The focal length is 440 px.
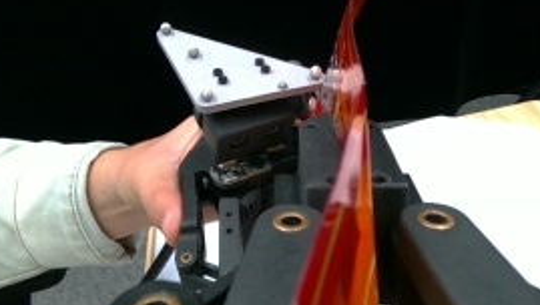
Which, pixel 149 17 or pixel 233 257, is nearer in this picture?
pixel 233 257

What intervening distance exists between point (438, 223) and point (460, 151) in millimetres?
525

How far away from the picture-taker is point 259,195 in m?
0.231

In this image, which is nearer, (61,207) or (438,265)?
(438,265)

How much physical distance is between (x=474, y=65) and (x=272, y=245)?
1.535 meters

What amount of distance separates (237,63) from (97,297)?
4.190 feet

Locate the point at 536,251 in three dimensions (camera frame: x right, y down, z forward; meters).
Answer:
(0.257, 0.096, 0.410)

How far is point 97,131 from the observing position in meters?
1.180

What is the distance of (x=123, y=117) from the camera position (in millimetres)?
1179

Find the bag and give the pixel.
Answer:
(342, 217)

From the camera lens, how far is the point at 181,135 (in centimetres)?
26.8

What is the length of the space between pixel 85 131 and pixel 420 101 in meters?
1.033

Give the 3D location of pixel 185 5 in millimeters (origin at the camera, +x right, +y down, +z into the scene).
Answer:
(-207, -364, 1063)

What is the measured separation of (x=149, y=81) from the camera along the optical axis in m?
1.141

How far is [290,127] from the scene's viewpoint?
0.227 metres

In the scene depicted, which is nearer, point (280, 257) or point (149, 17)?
point (280, 257)

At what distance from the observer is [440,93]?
1.433m

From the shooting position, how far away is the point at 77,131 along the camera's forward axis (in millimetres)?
1167
